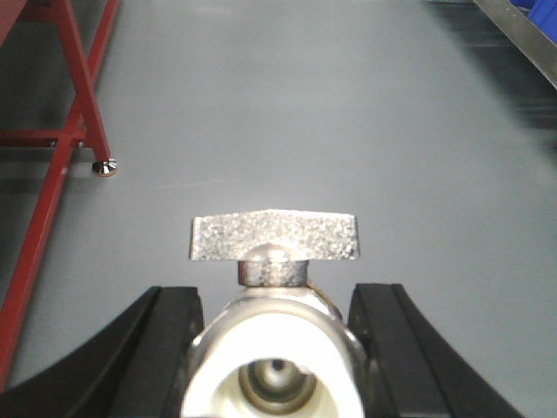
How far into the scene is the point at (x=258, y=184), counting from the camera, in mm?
Roughly 1498 mm from the viewpoint.

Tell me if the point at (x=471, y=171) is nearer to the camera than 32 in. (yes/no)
No

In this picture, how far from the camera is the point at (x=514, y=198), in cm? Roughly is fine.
The camera is 161 cm from the point at (x=514, y=198).

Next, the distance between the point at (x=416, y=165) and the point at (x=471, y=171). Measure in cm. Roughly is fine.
Roughly 22 cm.

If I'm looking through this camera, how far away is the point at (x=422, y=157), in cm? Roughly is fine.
Close to 170 cm.

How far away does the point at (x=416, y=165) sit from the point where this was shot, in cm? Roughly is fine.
Its depth is about 166 cm.

